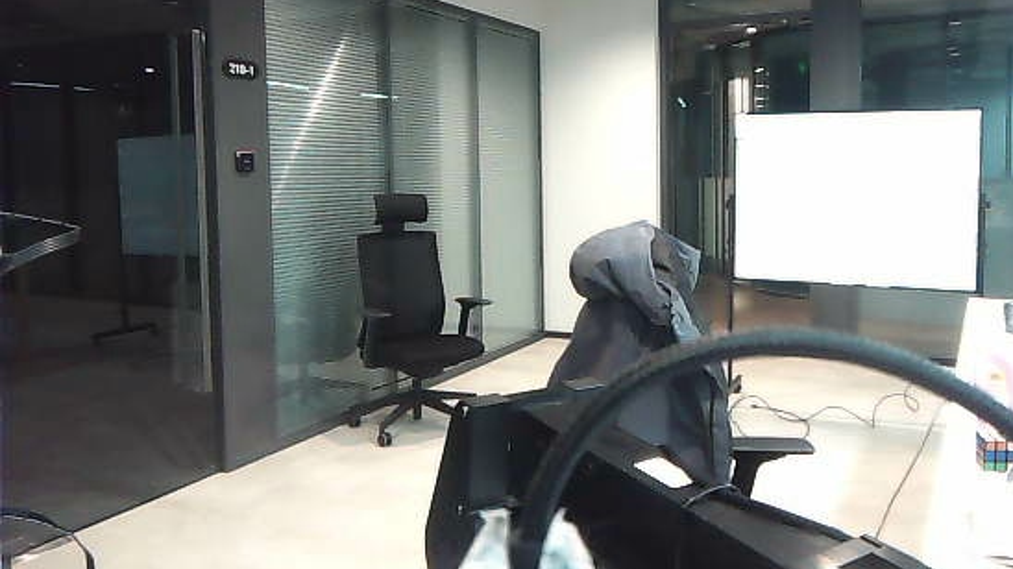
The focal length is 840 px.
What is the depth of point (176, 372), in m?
3.20
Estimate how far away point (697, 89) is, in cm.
500.3
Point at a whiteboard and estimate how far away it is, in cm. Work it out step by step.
Position in the image: (847, 196)
Edge pixels: (736, 200), (978, 200)
Span in the image = 978 − 736 = 242 px
Real span ≈ 80.1 cm
Depth = focal length × real span ÷ span in the image = 840 × 80.1 ÷ 242 = 278.0 cm
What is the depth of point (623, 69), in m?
4.86
